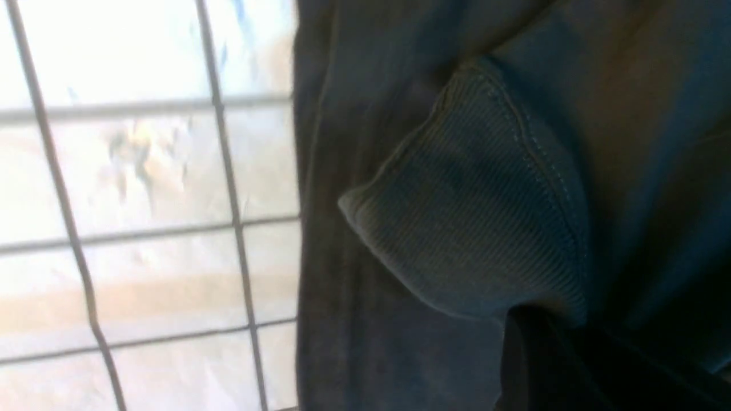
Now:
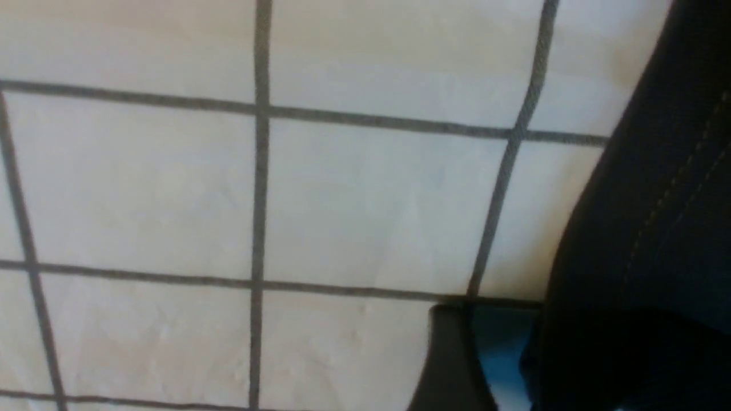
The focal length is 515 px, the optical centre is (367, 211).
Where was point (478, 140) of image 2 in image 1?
[235, 332]
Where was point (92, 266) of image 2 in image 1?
out of view
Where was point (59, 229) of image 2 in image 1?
out of view
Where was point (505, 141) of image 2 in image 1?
[250, 330]
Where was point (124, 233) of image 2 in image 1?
out of view
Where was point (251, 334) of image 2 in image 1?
out of view
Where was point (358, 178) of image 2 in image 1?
[173, 367]
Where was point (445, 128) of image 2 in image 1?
[214, 331]
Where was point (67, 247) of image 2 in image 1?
out of view
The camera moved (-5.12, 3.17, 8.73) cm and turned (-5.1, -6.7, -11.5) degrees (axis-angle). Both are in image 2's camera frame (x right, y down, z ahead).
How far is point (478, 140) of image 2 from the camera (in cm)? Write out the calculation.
In image 1: (235, 332)
Lens distortion: small
Corrected for the turn = (235, 332) rotated by (5.1, 6.7, 11.5) degrees = (283, 261)
Shift in x = 283 − 478 = -195 px
Pixels from centre = 283 − 367 = -84 px
Depth = (focal length × move right − pixels from centre × move ahead) ÷ shift = (515 × (-5.12) − (-84) × 8.73) ÷ (-195) = (-2636.8 − (-733.32)) ÷ (-195) = -1903.48 ÷ (-195) = 9.8 cm
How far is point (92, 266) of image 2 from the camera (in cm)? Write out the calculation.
In image 1: out of view, so can't triangulate
Depth ≈ 11.4 cm
